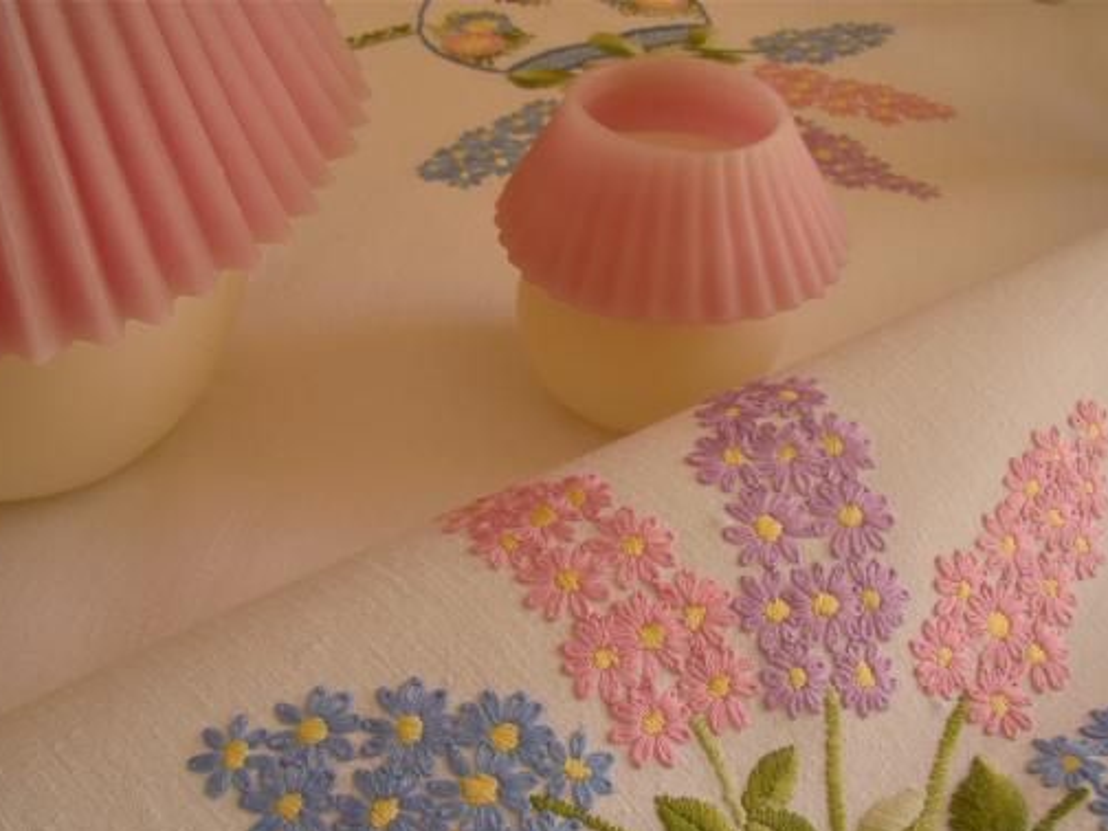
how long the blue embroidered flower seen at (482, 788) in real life I'd guess 15 millimeters.
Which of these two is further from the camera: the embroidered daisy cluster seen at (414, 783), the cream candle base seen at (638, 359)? My answer is the cream candle base.
